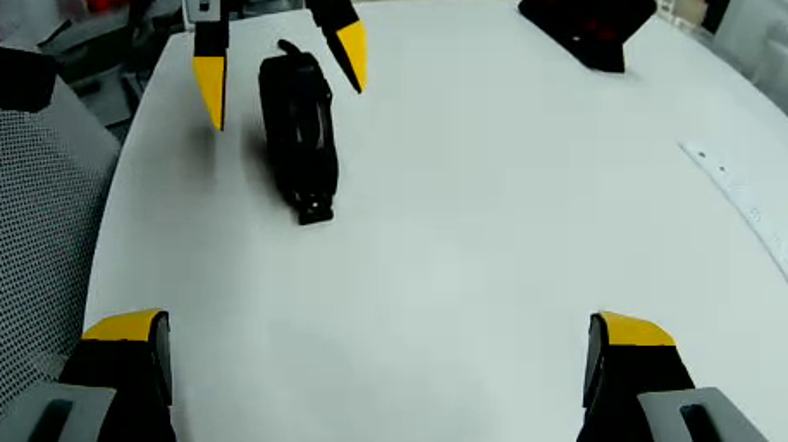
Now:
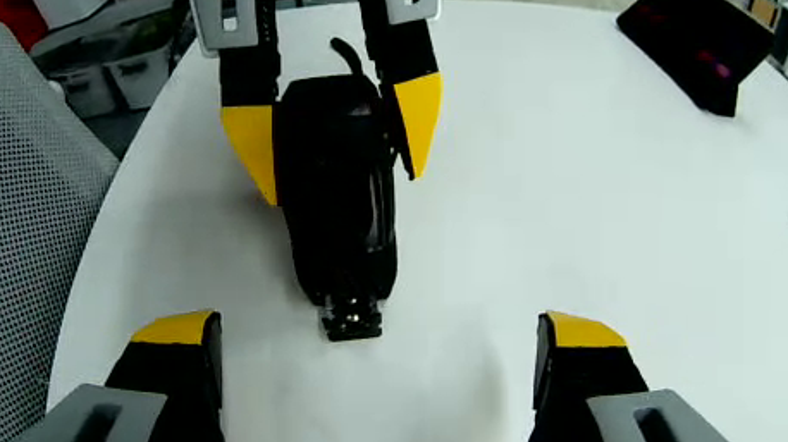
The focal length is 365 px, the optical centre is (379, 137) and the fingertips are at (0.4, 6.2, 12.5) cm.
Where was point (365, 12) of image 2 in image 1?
out of view
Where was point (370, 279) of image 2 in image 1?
[322, 175]
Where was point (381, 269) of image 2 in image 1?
[328, 169]
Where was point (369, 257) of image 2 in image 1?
[318, 153]
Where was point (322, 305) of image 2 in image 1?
[293, 200]
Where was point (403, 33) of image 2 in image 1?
[335, 3]
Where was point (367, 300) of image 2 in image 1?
[321, 194]
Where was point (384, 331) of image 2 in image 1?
[335, 214]
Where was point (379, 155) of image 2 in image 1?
[321, 96]
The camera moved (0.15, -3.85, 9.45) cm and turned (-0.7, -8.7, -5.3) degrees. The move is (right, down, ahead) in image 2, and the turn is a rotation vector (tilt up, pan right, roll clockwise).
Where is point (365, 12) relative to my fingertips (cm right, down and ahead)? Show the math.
Match in image 1: out of view, so can't triangulate
Depth: about 14.6 cm
Right of the camera: about -0.6 cm
Down from the camera: about -5.2 cm
Offset = (right, down, depth) - fingertips = (-0.6, -5.2, 14.6) - (0.4, 6.2, 12.5) = (-1.0, -11.4, 2.1) cm
Between the fingers? no
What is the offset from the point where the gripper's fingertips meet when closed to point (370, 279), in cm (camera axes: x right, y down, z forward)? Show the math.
Match in image 1: (322, 175)
Lens distortion: small
Without the rotation = (322, 175) rotated by (0.7, 8.7, 5.3) degrees = (375, 167)
Shift in y = 167 - 279 = -112 px
Pixels from centre = 167 - 137 = 30 px
Depth = (focal length * move down - pixels from centre * move ahead) / shift = (365 * (-3.85) - 30 * 9.45) / (-112) = (-1405.25 - 283.5) / (-112) = -1688.75 / (-112) = 15.1 cm
Right of the camera: about -0.4 cm
Down from the camera: about 6.2 cm
Offset = (right, down, depth) - fingertips = (-0.4, 6.2, 15.1) - (0.4, 6.2, 12.5) = (-0.8, 0.0, 2.6) cm
Between the fingers? no
